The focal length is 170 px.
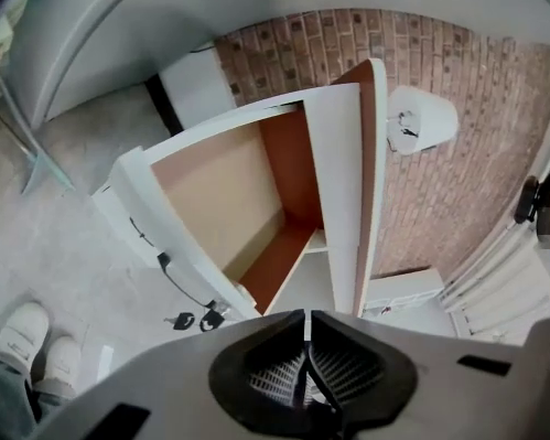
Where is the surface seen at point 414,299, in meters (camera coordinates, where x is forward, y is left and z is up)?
(1.412, -1.616, -0.956)

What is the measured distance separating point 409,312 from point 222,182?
3326 mm

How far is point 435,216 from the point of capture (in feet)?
3.06

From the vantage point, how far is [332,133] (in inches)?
8.80

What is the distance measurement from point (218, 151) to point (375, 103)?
0.808ft

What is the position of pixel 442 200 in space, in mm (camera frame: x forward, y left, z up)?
(823, -1182, 158)

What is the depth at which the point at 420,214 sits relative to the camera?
3.109 ft

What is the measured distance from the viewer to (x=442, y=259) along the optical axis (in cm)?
132.2

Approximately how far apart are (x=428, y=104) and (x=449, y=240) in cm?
163.5

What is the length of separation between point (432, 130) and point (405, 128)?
117mm

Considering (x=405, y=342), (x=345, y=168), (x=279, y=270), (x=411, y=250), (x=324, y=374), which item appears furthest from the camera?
(x=411, y=250)

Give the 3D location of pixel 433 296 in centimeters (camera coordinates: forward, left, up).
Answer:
(135.1, -190.1, -95.0)

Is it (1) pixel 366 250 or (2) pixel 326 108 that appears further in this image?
(1) pixel 366 250

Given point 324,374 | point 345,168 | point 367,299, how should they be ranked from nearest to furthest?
point 324,374 < point 345,168 < point 367,299

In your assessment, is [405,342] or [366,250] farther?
[366,250]

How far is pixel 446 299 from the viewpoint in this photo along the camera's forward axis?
64.11 inches

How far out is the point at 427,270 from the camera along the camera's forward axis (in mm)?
1381

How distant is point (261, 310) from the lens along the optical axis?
285 mm

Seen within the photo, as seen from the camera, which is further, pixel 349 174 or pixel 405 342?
pixel 349 174

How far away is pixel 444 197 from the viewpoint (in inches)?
31.76

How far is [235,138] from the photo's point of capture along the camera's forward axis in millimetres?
299

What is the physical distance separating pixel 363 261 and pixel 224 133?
38.6 centimetres

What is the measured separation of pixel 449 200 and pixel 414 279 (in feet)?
3.47
